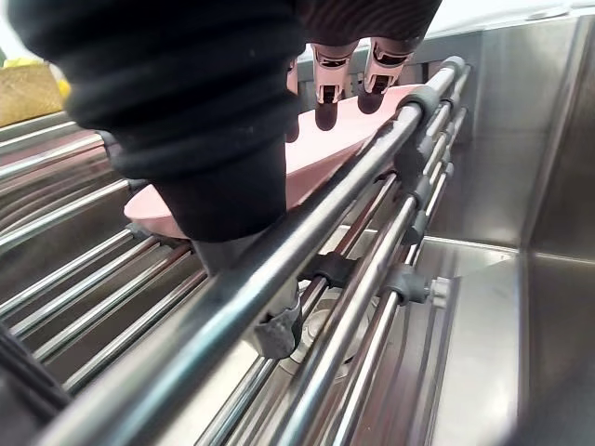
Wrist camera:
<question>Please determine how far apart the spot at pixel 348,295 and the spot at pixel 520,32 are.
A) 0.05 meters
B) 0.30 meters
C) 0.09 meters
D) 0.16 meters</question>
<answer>B</answer>
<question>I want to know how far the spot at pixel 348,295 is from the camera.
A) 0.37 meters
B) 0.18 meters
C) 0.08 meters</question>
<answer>C</answer>
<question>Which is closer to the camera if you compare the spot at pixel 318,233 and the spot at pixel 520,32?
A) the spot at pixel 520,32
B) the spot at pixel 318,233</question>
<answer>B</answer>
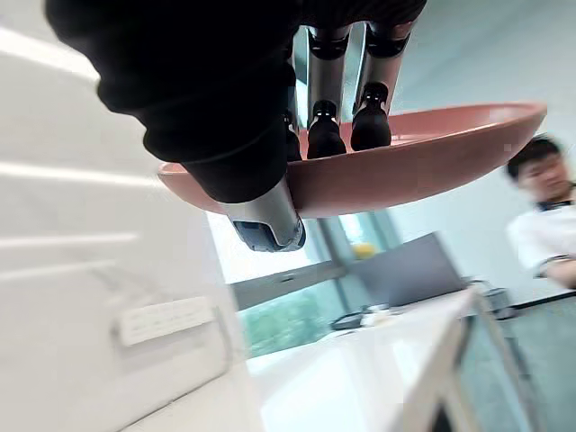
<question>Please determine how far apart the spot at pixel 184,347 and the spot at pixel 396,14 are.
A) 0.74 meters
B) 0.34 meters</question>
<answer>A</answer>
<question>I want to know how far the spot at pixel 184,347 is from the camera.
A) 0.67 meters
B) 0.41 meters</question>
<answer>A</answer>
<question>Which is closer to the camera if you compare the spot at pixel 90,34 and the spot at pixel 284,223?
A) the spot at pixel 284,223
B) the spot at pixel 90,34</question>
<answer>B</answer>
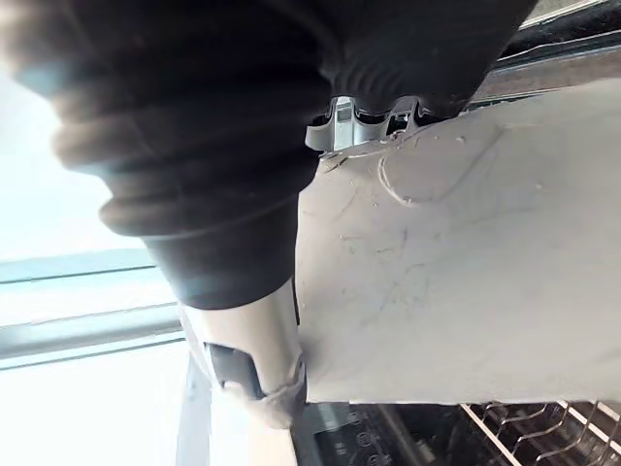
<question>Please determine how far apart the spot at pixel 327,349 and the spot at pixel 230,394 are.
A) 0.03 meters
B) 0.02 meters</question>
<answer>A</answer>
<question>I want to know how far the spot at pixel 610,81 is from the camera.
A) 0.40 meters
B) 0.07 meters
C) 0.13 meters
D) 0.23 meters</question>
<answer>B</answer>
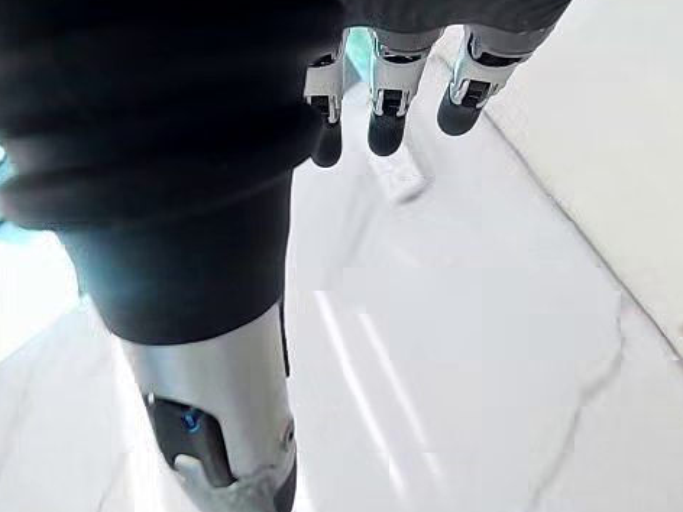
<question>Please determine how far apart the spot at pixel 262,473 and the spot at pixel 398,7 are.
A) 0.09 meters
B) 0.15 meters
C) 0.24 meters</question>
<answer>A</answer>
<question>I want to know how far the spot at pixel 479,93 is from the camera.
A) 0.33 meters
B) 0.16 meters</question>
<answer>B</answer>
